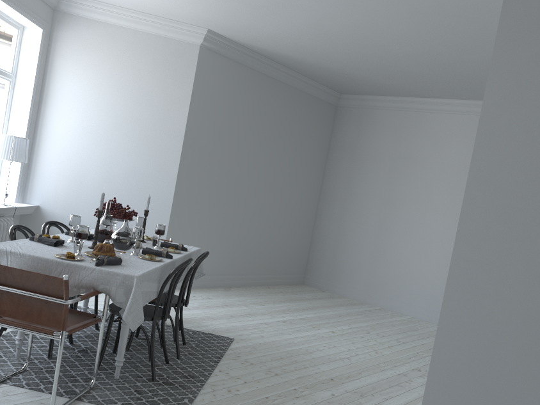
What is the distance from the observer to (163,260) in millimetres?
4384

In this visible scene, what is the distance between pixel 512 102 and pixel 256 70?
21.6ft

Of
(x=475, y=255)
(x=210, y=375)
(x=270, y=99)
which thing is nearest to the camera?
(x=475, y=255)

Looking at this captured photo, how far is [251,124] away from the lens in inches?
323

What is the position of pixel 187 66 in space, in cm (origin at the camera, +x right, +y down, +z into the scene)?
(-104, -171, 719)

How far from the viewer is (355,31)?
6.08 m

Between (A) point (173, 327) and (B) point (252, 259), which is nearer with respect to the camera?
(A) point (173, 327)

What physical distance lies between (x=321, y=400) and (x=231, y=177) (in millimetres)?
4272

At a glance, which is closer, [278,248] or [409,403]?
[409,403]

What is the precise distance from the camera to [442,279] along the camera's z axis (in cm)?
849

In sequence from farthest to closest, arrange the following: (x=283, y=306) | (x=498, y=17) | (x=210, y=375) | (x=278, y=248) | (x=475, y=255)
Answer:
1. (x=278, y=248)
2. (x=283, y=306)
3. (x=498, y=17)
4. (x=210, y=375)
5. (x=475, y=255)

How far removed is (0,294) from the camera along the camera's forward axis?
334cm

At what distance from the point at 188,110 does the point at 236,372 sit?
373 centimetres

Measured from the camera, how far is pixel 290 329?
6.43 metres

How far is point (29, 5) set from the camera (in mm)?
6144

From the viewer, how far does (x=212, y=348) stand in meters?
5.16

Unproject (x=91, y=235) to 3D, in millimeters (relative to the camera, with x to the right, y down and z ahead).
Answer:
(-1502, 275, 4765)

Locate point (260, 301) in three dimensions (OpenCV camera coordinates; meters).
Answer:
(-0.14, 1.36, 7.72)

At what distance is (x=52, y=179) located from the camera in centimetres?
688

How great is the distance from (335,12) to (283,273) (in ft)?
16.1

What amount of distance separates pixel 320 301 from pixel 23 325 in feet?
19.1

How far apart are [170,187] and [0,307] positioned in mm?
3989

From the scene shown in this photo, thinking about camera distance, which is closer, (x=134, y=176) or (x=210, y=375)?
(x=210, y=375)
